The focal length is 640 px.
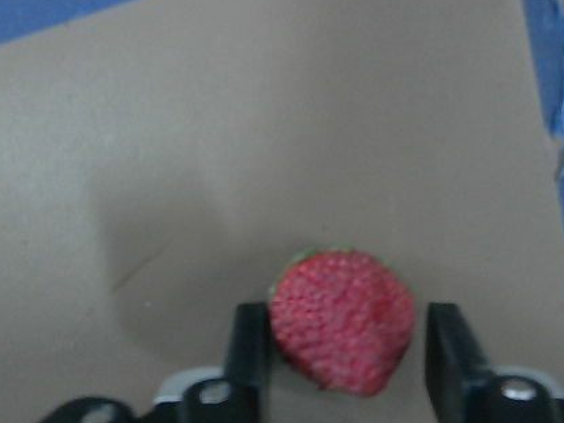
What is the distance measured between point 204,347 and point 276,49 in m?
0.071

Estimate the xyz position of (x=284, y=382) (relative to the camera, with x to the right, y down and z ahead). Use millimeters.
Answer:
(1, 42, 158)

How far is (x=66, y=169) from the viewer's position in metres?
0.137

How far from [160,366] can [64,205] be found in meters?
0.044

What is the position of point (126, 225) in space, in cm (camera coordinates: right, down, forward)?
(-3.4, 0.3, 14.2)

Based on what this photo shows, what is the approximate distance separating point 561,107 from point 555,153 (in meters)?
0.011

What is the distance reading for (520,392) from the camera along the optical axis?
112mm

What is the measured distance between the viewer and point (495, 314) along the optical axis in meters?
0.160

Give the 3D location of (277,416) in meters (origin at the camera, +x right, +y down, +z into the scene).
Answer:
(-0.001, 0.051, 0.160)

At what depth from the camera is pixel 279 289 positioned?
0.146 metres

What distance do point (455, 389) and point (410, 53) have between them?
2.81 inches

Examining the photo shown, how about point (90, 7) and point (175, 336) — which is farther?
point (175, 336)

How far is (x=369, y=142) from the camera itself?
14.3 cm

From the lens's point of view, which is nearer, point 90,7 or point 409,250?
point 90,7

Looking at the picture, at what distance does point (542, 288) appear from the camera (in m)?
0.159

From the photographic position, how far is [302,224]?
0.482ft

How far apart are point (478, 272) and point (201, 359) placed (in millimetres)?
70

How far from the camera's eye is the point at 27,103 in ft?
0.436

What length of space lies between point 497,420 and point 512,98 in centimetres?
7.4

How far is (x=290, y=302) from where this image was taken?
0.460 feet
